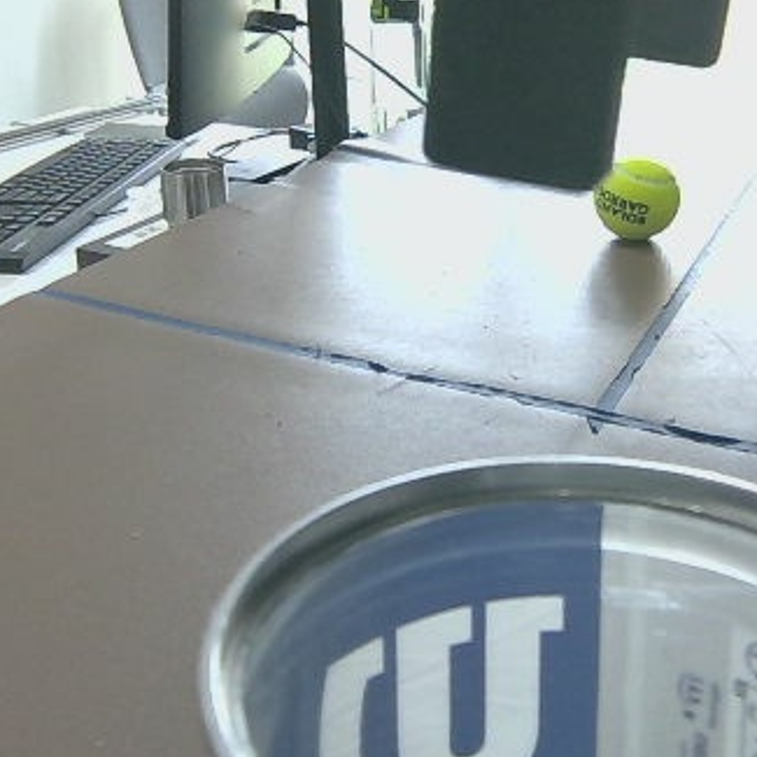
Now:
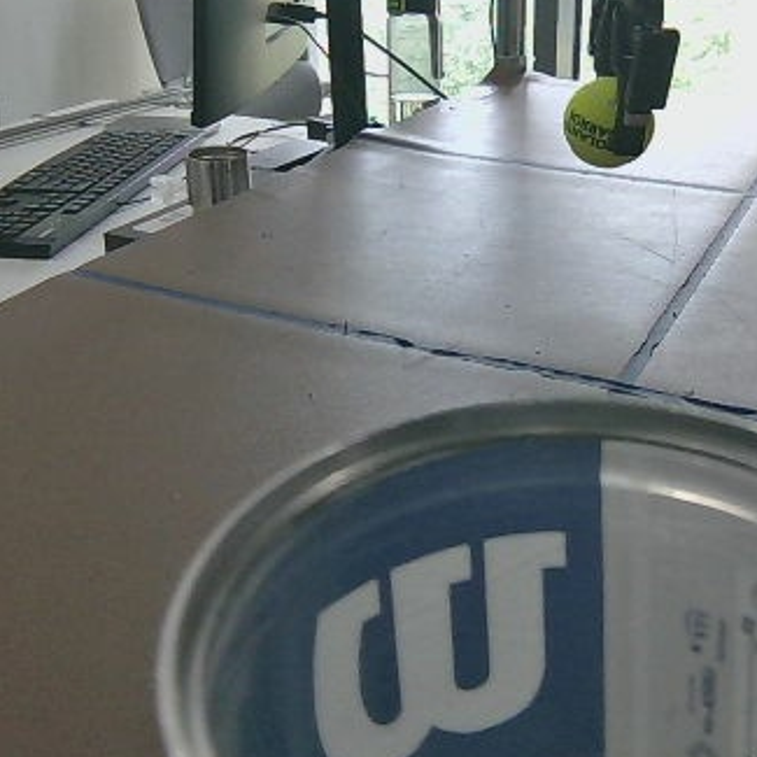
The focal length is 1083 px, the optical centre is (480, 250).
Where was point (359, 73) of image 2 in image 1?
[341, 82]
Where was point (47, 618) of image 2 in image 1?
out of view
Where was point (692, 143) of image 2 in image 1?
[676, 155]
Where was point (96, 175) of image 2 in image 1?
[73, 186]
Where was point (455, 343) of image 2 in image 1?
[431, 367]
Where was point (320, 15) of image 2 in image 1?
[301, 23]
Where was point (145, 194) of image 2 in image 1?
[122, 206]
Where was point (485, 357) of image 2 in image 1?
[461, 382]
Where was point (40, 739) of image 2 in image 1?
out of view
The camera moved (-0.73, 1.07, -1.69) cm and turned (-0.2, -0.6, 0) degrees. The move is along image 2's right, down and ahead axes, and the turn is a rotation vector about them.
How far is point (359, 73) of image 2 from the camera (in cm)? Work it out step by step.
Match in image 1: (341, 82)
Lens distortion: small
Without the rotation = (341, 82) rotated by (0.2, 0.6, 0) degrees = (352, 78)
Parallax in x = 352 - 359 = -7 px, too small to triangulate
Depth ≈ 127.1 cm
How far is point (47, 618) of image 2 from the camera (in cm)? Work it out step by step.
Match in image 1: out of view, so can't triangulate
Depth ≈ 41.7 cm
